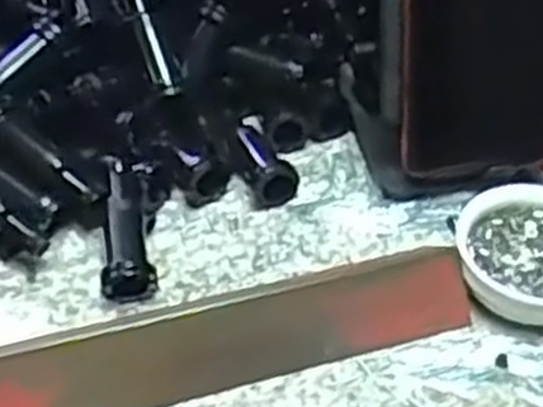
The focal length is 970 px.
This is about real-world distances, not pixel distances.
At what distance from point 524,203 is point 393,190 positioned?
0.067 meters

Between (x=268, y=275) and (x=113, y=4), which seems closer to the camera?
(x=268, y=275)

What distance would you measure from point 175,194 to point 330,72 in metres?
0.118

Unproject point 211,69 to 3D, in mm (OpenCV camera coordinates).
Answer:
(-31, -70, 512)

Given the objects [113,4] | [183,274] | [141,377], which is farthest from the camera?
[113,4]

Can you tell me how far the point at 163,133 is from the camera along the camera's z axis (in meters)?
0.499

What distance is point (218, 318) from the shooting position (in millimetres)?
416

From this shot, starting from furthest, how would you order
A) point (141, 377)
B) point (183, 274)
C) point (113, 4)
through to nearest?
point (113, 4), point (183, 274), point (141, 377)

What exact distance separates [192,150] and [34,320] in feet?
0.388

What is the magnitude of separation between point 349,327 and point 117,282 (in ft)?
0.337

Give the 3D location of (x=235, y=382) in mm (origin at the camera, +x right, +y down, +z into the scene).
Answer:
(-15, 75, 412)

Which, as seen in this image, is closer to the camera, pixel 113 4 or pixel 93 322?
pixel 93 322

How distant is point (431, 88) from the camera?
47.3 centimetres

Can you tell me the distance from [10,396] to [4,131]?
0.427 ft

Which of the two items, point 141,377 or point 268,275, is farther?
point 268,275

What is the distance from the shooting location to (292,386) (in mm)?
411

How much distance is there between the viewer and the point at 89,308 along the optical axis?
442 mm

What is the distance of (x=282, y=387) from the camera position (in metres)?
0.411

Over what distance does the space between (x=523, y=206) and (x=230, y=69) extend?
168 mm

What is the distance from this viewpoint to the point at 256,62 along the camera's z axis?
1.687 feet

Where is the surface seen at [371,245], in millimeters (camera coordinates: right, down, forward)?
(49, 20, 471)

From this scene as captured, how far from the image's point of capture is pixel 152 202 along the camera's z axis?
1.571ft

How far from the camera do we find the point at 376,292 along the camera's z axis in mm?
431
